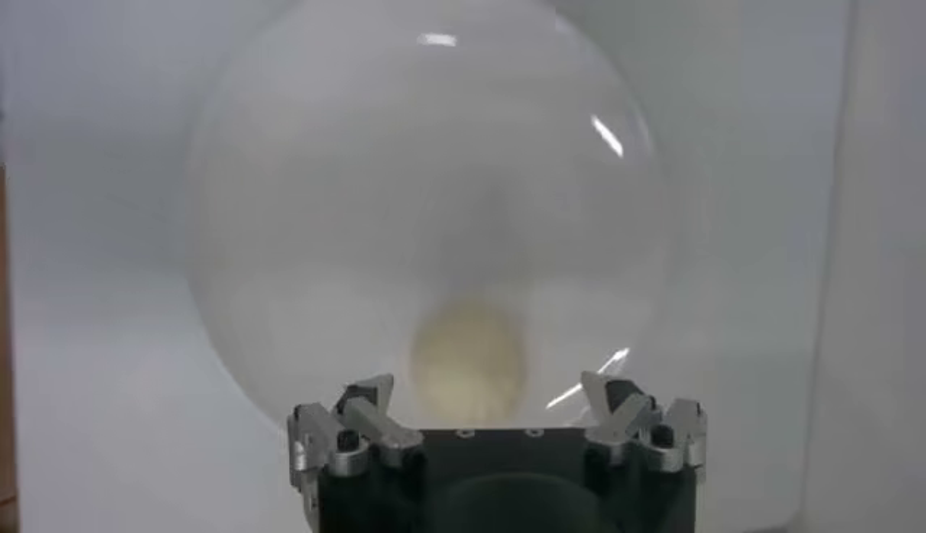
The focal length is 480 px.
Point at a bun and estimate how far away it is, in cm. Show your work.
Location: (466, 361)
Endpoints: (410, 362), (527, 362)
Apparent size = 527 - 410 = 117 px
Real size ≈ 8.5 cm
Distance from the camera = focal length · real size / apparent size = 480 · 8.5 / 117 = 34.9 cm
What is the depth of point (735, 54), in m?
0.37
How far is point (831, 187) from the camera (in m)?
0.41
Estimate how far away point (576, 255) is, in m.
0.35
